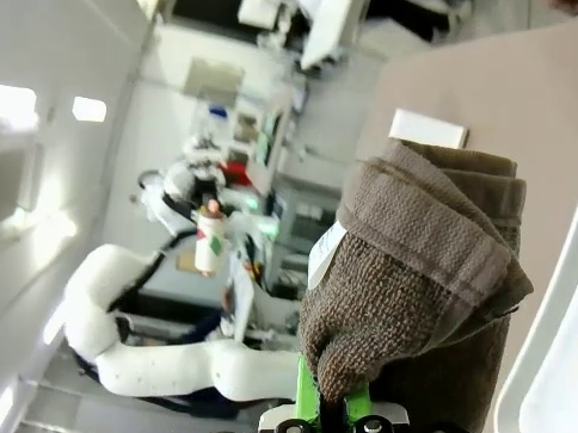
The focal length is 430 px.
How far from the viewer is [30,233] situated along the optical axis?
3322 millimetres

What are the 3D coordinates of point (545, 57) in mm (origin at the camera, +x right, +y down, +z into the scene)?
(322, -210, 465)

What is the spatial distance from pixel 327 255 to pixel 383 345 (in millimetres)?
30

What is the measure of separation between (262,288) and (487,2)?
2.109 metres

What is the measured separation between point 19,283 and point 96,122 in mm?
2181

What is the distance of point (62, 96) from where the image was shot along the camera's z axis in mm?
3408

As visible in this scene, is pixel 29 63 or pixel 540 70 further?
pixel 29 63

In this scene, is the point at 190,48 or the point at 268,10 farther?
the point at 190,48

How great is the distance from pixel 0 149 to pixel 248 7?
3.366 m

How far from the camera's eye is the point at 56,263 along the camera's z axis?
418.0cm

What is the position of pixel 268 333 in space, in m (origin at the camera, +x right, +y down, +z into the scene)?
(-0.130, 0.697, 2.546)

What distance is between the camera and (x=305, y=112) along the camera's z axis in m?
5.917

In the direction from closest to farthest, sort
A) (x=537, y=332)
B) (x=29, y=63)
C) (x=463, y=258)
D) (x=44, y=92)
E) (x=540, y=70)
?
(x=463, y=258) → (x=537, y=332) → (x=540, y=70) → (x=29, y=63) → (x=44, y=92)

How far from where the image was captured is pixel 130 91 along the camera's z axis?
565.0 centimetres

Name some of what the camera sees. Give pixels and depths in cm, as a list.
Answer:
- folded brown towel [424, 283]: 10.6 cm

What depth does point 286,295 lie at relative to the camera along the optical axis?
2.464 m

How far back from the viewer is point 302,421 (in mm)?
103

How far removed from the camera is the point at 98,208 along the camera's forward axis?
5.541 meters
